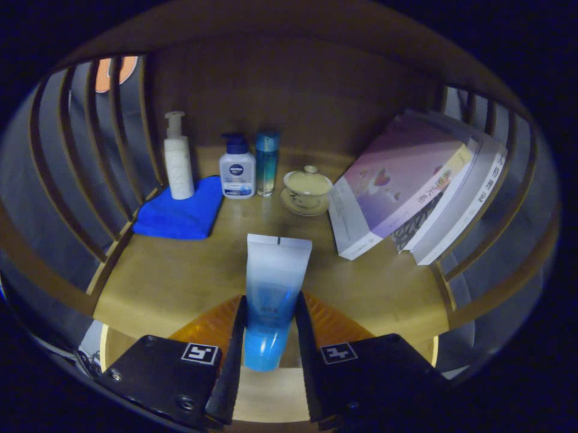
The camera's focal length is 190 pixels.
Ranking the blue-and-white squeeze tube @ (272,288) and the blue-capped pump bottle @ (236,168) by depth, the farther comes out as the blue-capped pump bottle.
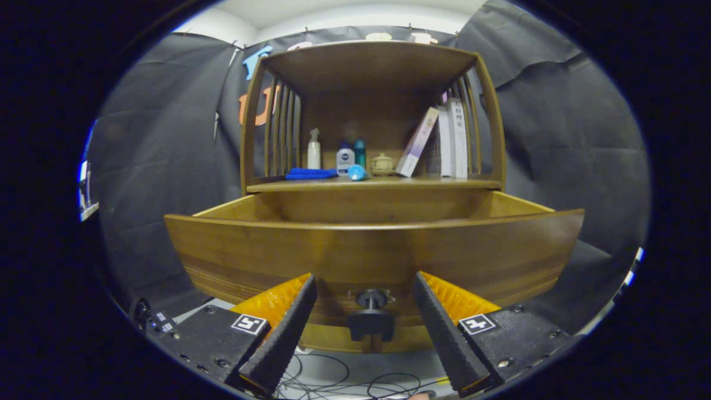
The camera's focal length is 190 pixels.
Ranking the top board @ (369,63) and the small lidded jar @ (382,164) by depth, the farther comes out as the small lidded jar.
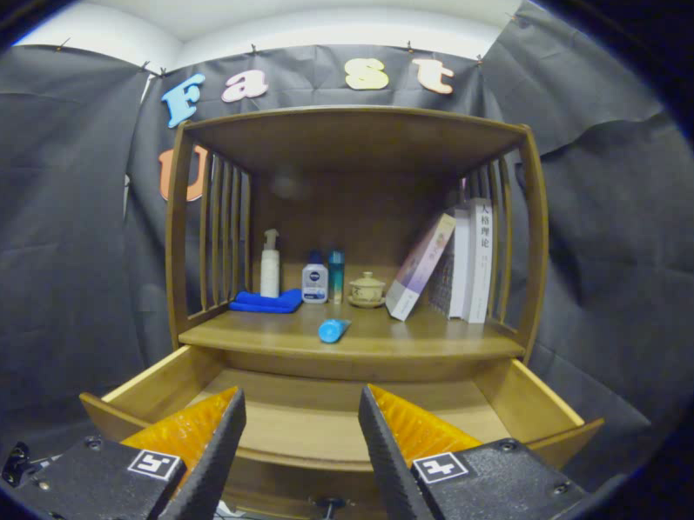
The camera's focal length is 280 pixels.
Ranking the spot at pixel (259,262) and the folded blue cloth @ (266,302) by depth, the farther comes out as the spot at pixel (259,262).
